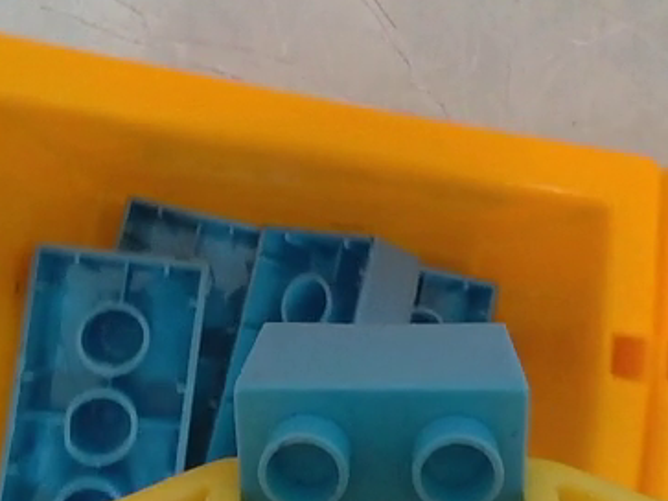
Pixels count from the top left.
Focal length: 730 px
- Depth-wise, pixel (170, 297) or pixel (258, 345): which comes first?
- Pixel (258, 345)
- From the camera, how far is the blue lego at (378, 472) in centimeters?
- 7.8 centimeters
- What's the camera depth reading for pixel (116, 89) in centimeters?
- 11.2 centimeters
